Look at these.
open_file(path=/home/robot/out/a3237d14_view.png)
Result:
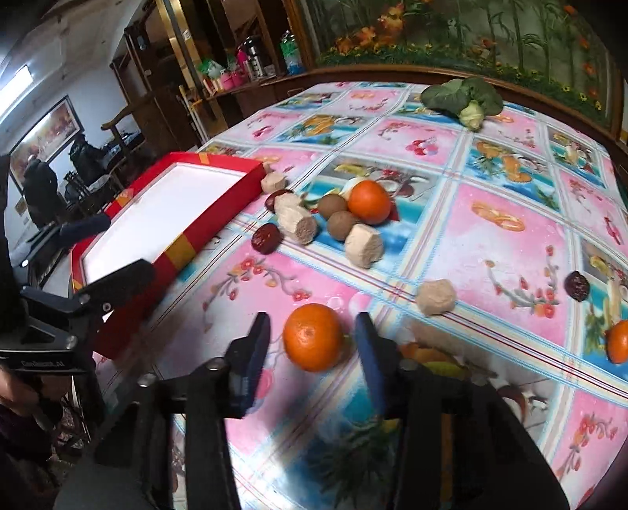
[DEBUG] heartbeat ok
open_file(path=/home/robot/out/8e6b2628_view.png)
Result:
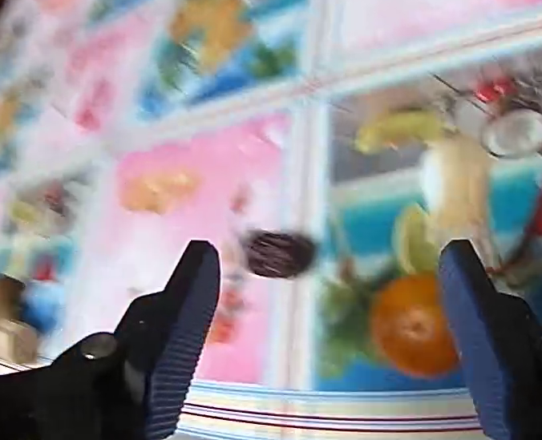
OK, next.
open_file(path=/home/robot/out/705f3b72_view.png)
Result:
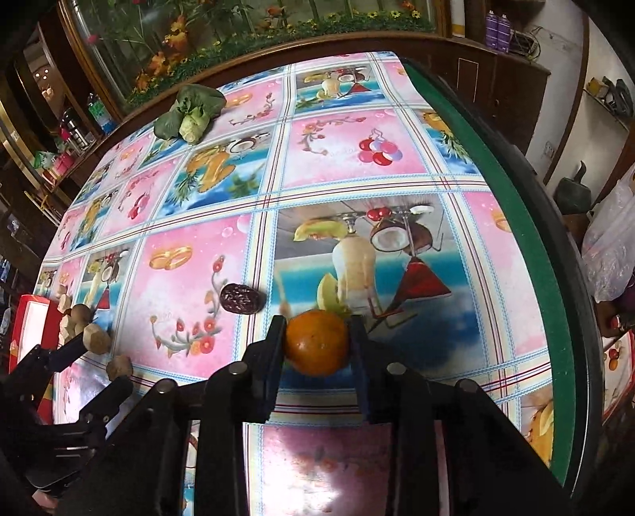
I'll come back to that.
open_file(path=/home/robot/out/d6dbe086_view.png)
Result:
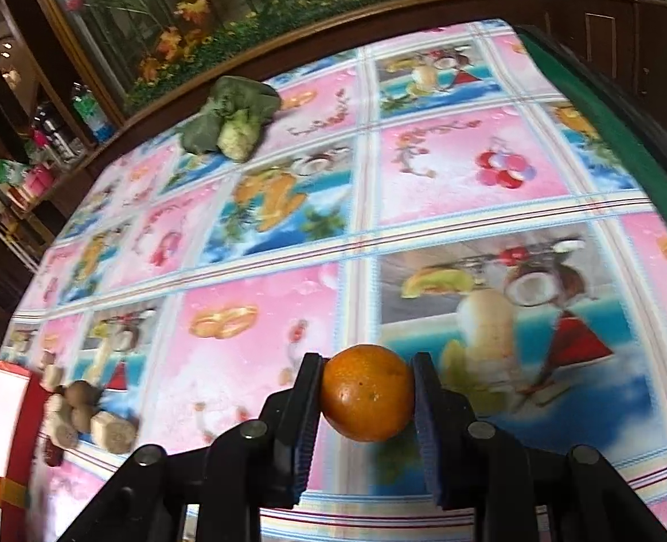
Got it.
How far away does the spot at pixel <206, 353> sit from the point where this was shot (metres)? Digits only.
0.202

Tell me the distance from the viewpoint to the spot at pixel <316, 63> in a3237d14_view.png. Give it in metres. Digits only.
1.113

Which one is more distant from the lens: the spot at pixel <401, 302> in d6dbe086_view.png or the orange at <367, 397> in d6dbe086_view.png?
spot at pixel <401, 302> in d6dbe086_view.png

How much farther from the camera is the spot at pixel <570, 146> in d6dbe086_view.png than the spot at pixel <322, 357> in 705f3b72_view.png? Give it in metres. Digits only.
0.097

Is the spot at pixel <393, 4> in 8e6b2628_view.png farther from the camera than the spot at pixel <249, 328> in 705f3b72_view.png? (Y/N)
Y

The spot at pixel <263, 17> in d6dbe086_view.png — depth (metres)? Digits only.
0.988

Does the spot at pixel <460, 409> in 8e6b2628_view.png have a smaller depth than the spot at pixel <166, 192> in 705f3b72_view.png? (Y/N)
Y

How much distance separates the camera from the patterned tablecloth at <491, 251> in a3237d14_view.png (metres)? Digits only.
0.142

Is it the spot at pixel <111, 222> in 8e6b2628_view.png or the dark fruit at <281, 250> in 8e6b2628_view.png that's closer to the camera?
dark fruit at <281, 250> in 8e6b2628_view.png

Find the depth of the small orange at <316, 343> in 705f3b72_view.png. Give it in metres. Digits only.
0.102

